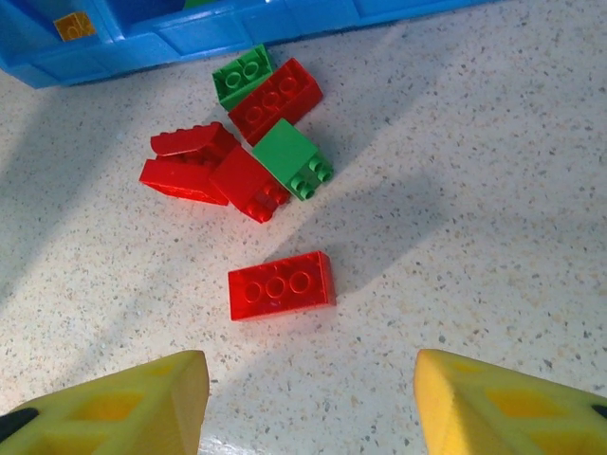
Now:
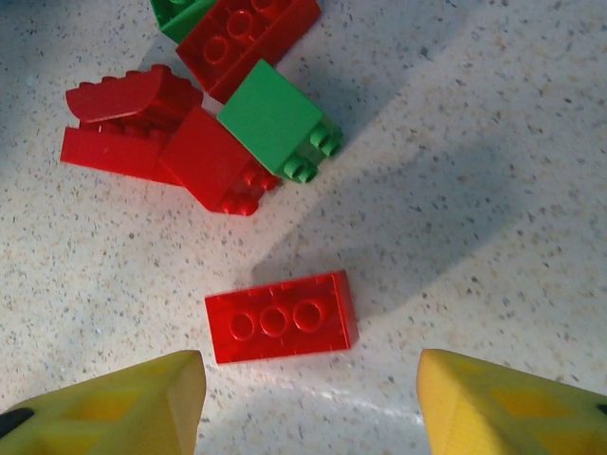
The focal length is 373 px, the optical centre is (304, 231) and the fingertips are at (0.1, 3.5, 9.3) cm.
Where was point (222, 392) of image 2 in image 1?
[230, 357]
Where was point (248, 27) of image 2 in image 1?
[275, 102]
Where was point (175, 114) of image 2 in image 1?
[221, 153]
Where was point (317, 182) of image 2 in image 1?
[314, 200]
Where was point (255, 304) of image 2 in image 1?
[263, 276]
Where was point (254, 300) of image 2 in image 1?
[263, 273]
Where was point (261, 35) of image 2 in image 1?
[283, 106]
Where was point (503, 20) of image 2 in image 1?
[434, 102]
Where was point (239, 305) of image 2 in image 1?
[252, 277]
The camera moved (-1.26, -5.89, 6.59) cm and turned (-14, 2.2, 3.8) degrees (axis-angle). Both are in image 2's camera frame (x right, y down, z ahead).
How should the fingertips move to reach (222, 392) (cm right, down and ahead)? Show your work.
Match in image 1: (230, 357)
Lens distortion: small
With the camera's turn undone = (230, 357) rotated by (14, -2.2, -3.8) degrees = (224, 267)
Parallax in y = 267 − 392 = -125 px
Pixels from centre = 267 − 231 = 36 px
Depth = (focal length × move down − pixels from centre × move ahead) ÷ parallax = (373 × (-5.89) − 36 × 6.59) ÷ (-125) = (-2196.97 − 237.24) ÷ (-125) = -2434.21 ÷ (-125) = 19.5 cm
Right of the camera = (x − centre x) × depth ÷ focal length = (222 − 304) × 19.5 ÷ 373 = -4.3 cm
Down from the camera = (y − centre y) × depth ÷ focal length = (392 − 231) × 19.5 ÷ 373 = 8.4 cm
Offset = (right, down, depth) − fingertips = (-4.3, 8.4, 19.5) − (0.1, 3.5, 9.3) = (-4.4, 4.9, 10.2) cm
Is that point where the fingertips would close? no
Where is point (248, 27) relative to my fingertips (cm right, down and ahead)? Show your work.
Match in image 1: (275, 102)
Lens distortion: small
With the camera's turn undone = (275, 102) rotated by (14, -2.2, -3.8) degrees = (243, -10)
Parallax in y = -10 − 27 = -37 px
Pixels from centre = -10 − 231 = -241 px
Depth = (focal length × move down − pixels from centre × move ahead) ÷ parallax = (373 × (-5.89) − (-241) × 6.59) ÷ (-37) = (-2196.97 − (-1588.19)) ÷ (-37) = -608.78 ÷ (-37) = 16.5 cm
Right of the camera = (x − centre x) × depth ÷ focal length = (248 − 304) × 16.5 ÷ 373 = -2.5 cm
Down from the camera = (y − centre y) × depth ÷ focal length = (27 − 231) × 16.5 ÷ 373 = -9.0 cm
Offset = (right, down, depth) − fingertips = (-2.5, -9.0, 16.5) − (0.1, 3.5, 9.3) = (-2.6, -12.5, 7.2) cm
Is that point where the fingertips would close? no
